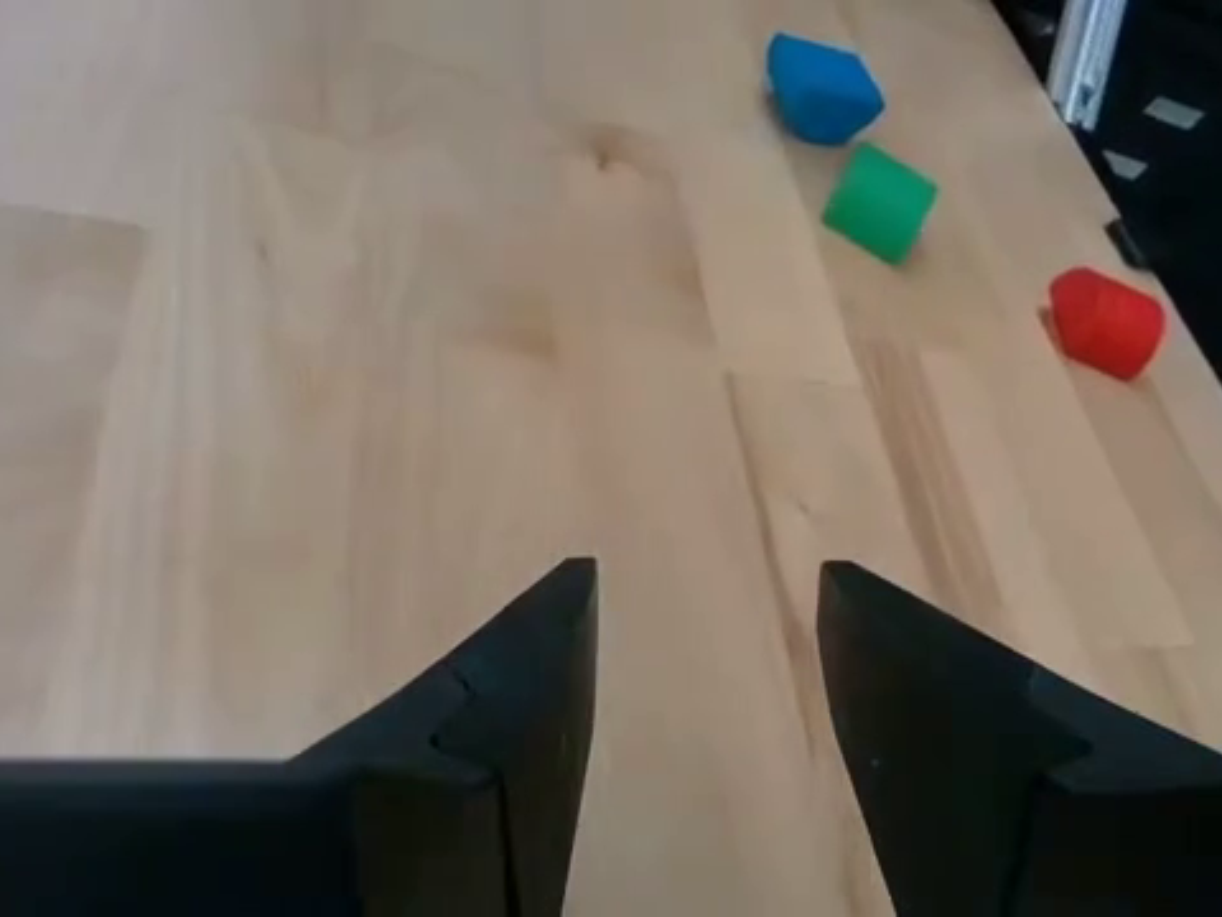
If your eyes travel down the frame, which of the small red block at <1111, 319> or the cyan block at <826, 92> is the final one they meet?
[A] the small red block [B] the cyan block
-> A
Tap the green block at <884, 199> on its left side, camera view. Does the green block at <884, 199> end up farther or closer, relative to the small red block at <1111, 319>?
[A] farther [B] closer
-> B
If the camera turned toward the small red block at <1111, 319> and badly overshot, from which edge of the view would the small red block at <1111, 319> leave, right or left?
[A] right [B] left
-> B
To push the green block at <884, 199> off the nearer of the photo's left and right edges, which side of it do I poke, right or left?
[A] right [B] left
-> B
